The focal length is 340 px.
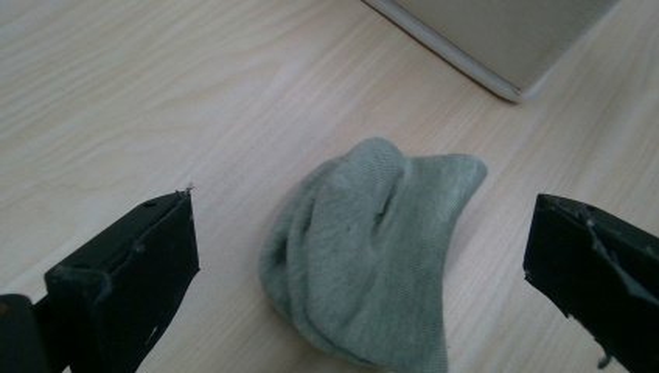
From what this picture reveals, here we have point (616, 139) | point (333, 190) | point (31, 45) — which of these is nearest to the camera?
point (333, 190)

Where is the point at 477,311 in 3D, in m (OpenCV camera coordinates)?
(0.066, 0.056, 0.150)

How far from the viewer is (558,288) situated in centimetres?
7.5

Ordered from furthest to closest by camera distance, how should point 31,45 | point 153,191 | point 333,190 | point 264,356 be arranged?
1. point 31,45
2. point 153,191
3. point 264,356
4. point 333,190

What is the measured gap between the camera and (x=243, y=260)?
5.77 inches

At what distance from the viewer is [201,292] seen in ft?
0.456

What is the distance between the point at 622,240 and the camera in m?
0.063

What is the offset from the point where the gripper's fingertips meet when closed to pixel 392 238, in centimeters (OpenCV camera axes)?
(1.4, 1.2, 1.6)

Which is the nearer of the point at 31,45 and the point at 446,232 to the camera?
the point at 446,232

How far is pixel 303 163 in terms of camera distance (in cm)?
16.8

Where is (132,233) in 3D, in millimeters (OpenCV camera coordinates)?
(-38, 9, 65)

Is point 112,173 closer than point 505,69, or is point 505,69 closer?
point 112,173

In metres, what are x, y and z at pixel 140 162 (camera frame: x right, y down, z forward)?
(-0.089, -0.012, 0.158)

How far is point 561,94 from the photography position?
0.690 ft

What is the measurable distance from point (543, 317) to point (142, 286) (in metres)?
0.165

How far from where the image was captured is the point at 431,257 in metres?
0.115

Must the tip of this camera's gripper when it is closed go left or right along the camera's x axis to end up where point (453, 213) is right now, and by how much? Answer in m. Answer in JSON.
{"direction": "right", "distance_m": 0.034}

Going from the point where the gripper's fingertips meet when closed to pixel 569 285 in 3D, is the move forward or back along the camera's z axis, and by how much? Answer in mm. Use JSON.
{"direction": "back", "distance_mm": 41}

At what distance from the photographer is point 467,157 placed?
0.129m

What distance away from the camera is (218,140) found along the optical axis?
0.168 m

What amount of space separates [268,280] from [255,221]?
0.110ft

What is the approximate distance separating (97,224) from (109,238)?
0.099 m

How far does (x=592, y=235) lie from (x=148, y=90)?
0.191m

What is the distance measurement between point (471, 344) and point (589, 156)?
133 mm

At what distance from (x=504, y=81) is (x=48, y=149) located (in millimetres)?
236

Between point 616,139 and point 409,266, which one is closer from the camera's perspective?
point 409,266

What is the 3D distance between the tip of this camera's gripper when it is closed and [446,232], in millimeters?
33
